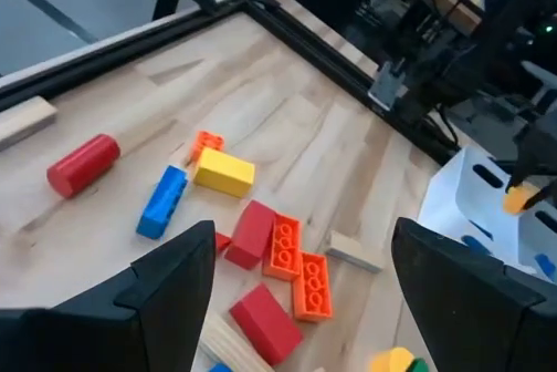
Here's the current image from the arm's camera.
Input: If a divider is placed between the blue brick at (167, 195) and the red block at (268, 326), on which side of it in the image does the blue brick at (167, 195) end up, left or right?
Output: Left
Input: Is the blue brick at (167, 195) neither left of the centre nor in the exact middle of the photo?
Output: No
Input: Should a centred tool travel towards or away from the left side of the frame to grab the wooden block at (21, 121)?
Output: Towards
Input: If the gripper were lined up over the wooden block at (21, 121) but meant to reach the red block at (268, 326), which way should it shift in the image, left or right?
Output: Right
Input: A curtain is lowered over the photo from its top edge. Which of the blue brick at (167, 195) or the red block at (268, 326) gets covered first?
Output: The blue brick
